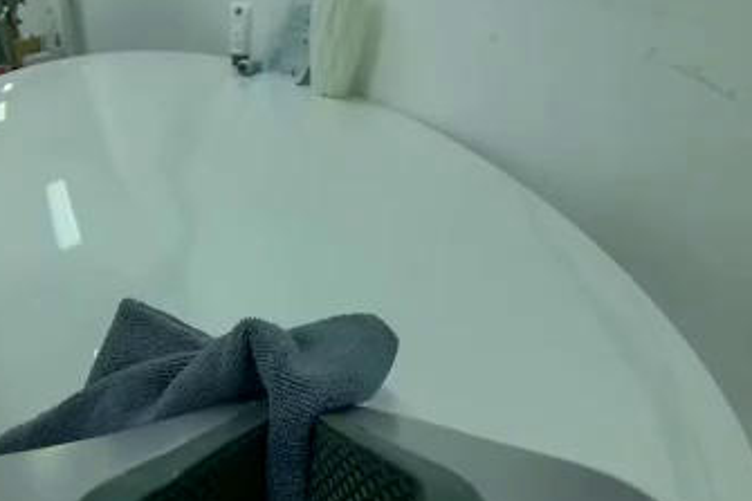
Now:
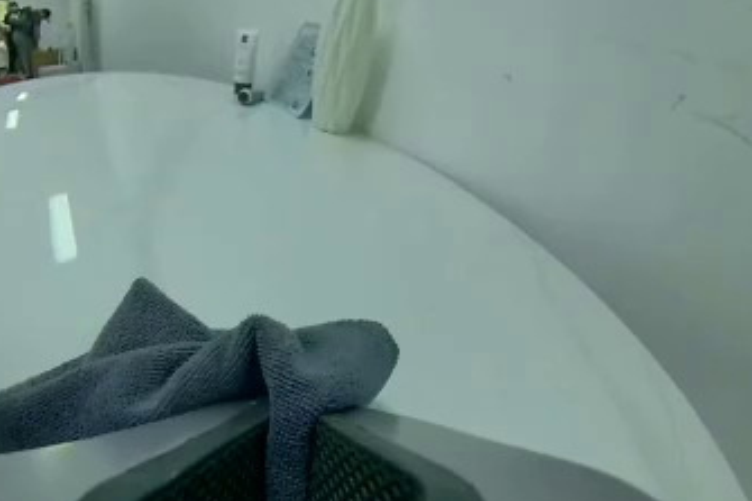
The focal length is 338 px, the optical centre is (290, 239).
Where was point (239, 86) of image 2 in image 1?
[236, 58]
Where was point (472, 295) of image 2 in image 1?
[471, 234]
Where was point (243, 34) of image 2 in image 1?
[236, 7]
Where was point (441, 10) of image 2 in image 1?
out of view
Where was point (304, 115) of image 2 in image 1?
[302, 82]
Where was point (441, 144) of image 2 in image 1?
[435, 103]
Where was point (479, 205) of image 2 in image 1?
[473, 158]
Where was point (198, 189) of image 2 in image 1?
[215, 156]
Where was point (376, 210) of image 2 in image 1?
[379, 165]
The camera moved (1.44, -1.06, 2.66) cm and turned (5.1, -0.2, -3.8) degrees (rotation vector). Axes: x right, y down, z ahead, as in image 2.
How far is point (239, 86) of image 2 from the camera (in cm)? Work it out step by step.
In image 1: (236, 58)
Lens distortion: too large to triangulate
Depth ≈ 57.5 cm
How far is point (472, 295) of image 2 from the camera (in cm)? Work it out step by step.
In image 1: (471, 234)
Lens distortion: too large to triangulate
Depth ≈ 20.5 cm
